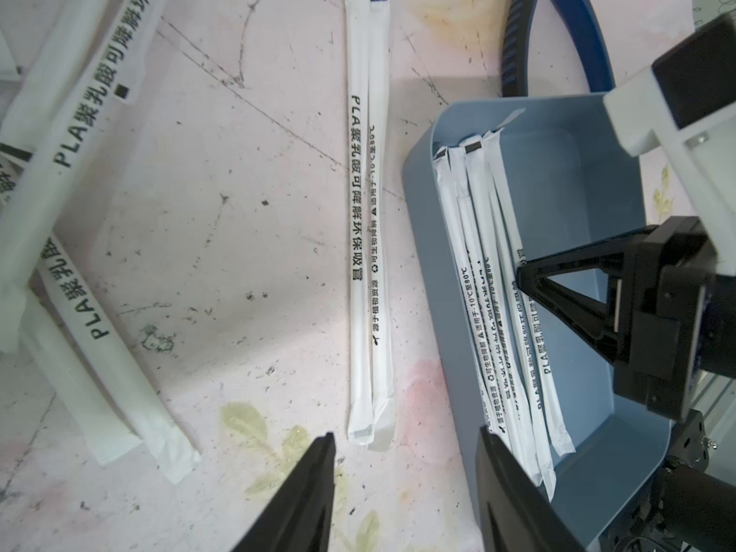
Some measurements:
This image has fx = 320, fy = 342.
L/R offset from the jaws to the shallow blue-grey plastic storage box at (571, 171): right 13.3 cm
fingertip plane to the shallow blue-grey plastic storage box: 20.3 cm
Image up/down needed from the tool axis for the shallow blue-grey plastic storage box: up
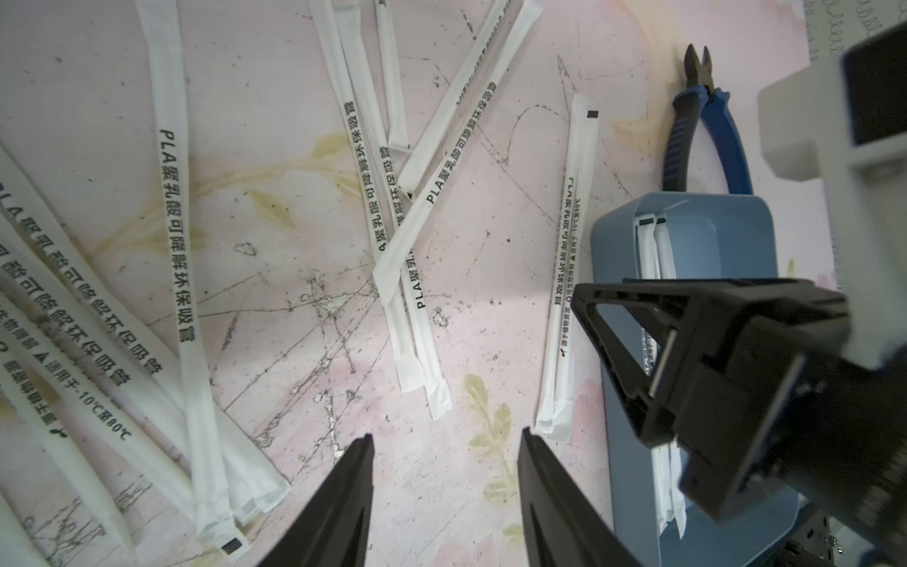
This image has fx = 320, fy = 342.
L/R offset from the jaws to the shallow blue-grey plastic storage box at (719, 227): right 26.9 cm
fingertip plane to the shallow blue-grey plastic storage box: 23.9 cm
